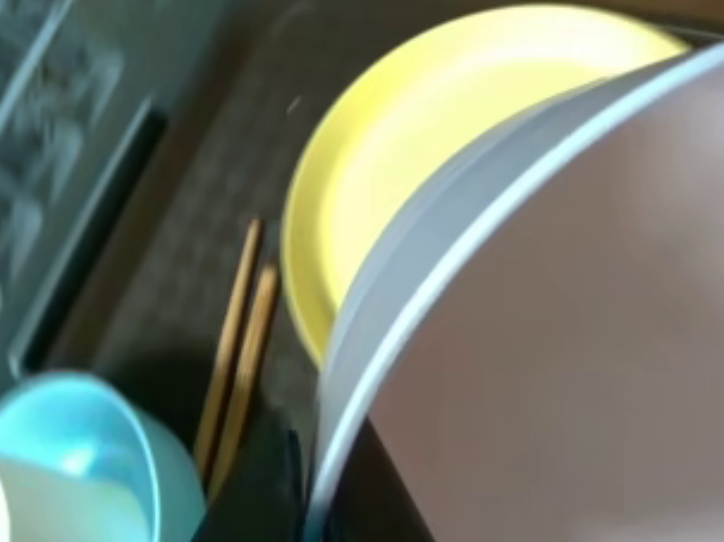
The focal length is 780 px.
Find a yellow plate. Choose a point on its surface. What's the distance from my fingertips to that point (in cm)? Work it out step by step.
Where the fingertips would meet: pixel (294, 472), depth: about 9.5 cm
Yellow plate: pixel (502, 58), depth: about 33.0 cm
Forward = object depth - fingertip depth = 33.0 - 9.5 = 23.5 cm
Right of the fingertips: about 8.8 cm
Down from the fingertips: about -9.0 cm
Straight-line distance = sqrt(forward^2 + right^2 + down^2) = sqrt(23.5^2 + 8.8^2 + (-9.0)^2) = 26.7 cm
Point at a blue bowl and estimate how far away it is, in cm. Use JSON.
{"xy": [60, 426], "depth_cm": 33.4}
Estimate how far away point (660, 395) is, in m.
0.138
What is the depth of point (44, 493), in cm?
27.2
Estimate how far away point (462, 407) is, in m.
0.130
